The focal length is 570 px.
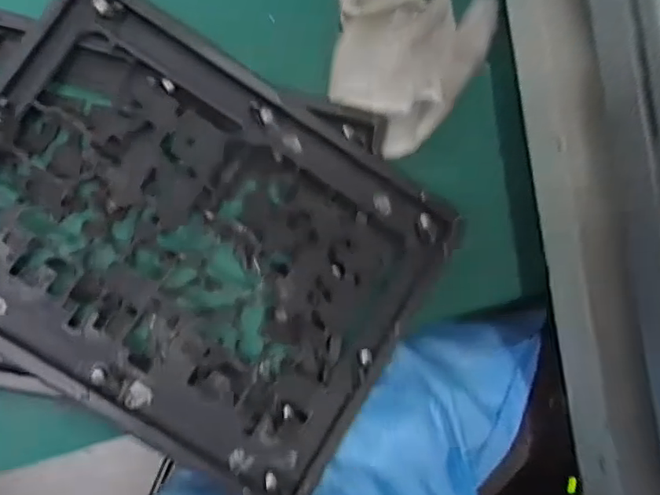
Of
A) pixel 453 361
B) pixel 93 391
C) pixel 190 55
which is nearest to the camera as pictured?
pixel 93 391

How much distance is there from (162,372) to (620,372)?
12.33 inches

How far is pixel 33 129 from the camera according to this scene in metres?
0.402

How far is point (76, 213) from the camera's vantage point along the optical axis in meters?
0.405

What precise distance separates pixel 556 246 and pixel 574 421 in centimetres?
13.8

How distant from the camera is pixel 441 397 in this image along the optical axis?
47.0 centimetres

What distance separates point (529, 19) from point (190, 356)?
370 mm

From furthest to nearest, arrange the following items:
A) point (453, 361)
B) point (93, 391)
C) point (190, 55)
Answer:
point (453, 361) > point (190, 55) > point (93, 391)

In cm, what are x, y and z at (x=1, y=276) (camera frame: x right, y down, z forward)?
(-22.6, 2.0, 37.1)

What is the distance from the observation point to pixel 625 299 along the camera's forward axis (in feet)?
1.275

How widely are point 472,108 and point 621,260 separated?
17.4cm

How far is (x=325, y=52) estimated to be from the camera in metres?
0.500

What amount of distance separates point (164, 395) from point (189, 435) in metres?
0.034

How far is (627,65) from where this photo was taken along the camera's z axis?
369 mm

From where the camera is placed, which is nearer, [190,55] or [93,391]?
[93,391]

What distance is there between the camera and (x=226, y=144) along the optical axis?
42.0 centimetres

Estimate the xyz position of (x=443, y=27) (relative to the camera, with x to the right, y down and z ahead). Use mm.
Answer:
(87, -173, 469)

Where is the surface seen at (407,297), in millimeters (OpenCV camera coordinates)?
(55, 37, 426)

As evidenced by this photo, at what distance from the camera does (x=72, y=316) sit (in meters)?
0.382

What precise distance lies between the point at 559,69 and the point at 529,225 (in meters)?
0.120

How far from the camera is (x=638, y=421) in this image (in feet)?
1.291

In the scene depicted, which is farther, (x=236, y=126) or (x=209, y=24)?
(x=209, y=24)
